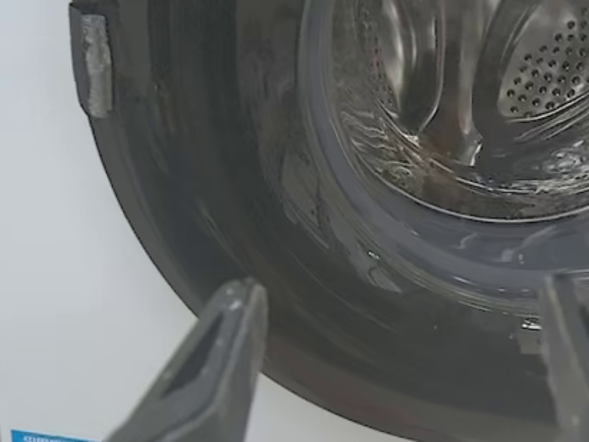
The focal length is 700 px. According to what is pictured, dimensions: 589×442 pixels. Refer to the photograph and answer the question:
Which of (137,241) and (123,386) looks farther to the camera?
(123,386)

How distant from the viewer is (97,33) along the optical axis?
0.327 meters

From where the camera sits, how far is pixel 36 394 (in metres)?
0.514

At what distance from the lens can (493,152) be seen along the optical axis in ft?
1.435

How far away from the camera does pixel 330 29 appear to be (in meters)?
0.371

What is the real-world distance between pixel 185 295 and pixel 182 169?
0.255 ft

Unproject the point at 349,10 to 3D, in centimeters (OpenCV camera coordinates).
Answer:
(2.9, -11.1, 37.6)

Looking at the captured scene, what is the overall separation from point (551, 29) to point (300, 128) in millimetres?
155

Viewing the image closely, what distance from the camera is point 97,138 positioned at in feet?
1.198

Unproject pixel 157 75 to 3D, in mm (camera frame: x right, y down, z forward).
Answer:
(-62, -68, 348)

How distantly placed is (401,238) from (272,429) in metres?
0.188

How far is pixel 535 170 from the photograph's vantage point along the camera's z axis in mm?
441

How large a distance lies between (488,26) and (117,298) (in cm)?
27.8

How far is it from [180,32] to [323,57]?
0.077 meters

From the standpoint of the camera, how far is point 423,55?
40.7 centimetres

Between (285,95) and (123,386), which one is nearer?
(285,95)

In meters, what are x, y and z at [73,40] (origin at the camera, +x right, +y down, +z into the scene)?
(-0.096, -0.080, 0.336)

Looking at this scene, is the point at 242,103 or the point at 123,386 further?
the point at 123,386

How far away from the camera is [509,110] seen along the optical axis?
42.1 cm

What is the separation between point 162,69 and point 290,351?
0.597 ft

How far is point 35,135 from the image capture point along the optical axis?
39.8cm
